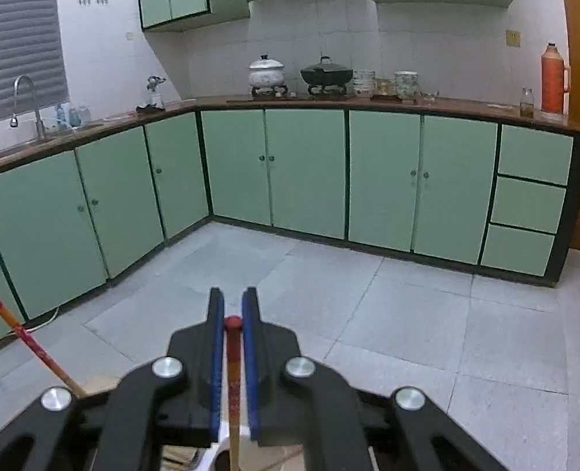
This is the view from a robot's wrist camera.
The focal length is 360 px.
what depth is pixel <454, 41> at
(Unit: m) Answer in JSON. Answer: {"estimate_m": 1.61}
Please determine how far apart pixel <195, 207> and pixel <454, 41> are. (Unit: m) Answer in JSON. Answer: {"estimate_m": 1.85}
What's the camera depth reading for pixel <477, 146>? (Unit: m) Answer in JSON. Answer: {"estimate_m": 1.36}
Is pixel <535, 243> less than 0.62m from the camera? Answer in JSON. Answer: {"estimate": false}
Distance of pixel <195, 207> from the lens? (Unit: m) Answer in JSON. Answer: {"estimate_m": 2.15}
